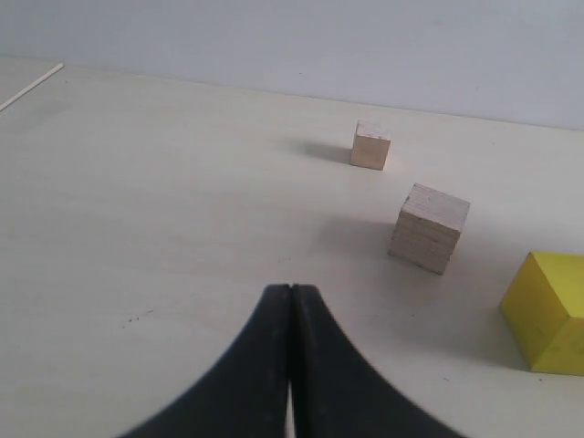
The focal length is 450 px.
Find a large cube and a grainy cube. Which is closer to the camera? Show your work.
Large cube: at (542, 305), depth ≈ 30.7 cm
Grainy cube: at (371, 141), depth ≈ 50.0 cm
Depths: 30.7 < 50.0
Closer to the camera: large cube
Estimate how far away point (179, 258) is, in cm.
37.2
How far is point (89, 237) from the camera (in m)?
0.382
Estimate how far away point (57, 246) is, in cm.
37.0
